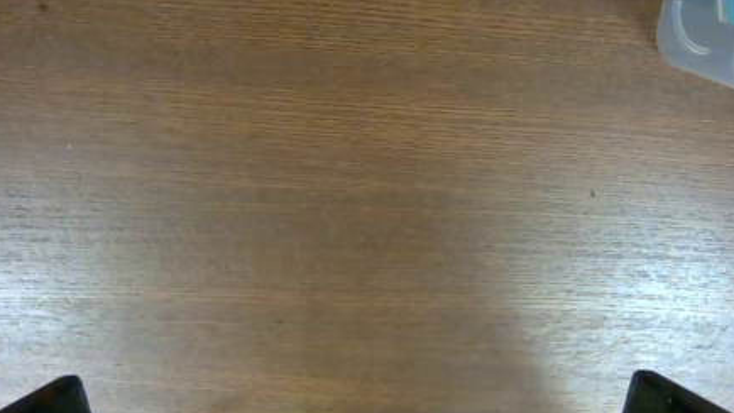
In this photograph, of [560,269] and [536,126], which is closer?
[536,126]

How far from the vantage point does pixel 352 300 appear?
0.308 metres

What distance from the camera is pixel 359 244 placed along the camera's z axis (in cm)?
29.6

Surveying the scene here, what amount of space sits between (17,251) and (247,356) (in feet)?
0.454

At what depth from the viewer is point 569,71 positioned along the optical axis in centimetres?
26.3

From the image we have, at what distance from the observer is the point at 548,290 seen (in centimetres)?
30.8

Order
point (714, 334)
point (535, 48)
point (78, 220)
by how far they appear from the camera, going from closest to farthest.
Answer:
point (535, 48)
point (78, 220)
point (714, 334)

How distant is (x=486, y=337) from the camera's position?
1.049ft

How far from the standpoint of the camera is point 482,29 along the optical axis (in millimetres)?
255

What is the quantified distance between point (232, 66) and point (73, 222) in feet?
0.400

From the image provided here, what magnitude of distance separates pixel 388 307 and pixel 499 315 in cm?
6.4

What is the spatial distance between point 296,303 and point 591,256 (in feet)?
0.540

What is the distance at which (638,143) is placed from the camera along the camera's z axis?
277 mm

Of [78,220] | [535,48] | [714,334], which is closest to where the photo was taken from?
[535,48]

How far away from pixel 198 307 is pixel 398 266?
115 millimetres

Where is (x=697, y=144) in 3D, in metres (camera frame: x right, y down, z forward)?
(0.167, -0.031, 0.278)

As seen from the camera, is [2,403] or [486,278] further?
[2,403]

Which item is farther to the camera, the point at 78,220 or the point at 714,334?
the point at 714,334

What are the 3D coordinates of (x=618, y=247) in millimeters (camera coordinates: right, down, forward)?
(137, 23, 299)

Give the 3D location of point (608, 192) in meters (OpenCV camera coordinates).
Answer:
(0.126, -0.007, 0.286)

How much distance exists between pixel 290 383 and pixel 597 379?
18.7cm

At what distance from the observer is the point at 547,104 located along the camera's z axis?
268mm

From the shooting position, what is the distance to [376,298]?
1.013 ft
